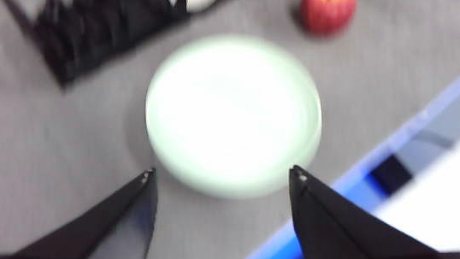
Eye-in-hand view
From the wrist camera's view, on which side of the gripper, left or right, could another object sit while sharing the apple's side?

right

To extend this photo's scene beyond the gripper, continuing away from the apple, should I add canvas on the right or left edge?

left

